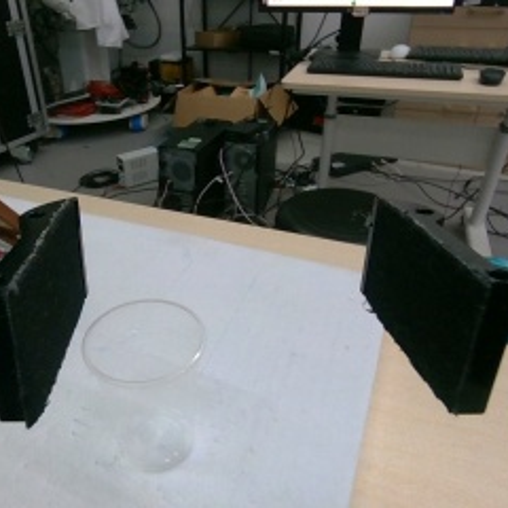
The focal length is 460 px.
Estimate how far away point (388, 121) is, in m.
1.689
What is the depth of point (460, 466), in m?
0.292
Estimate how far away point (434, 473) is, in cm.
28.9
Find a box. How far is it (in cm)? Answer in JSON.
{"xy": [221, 100], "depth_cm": 260.8}
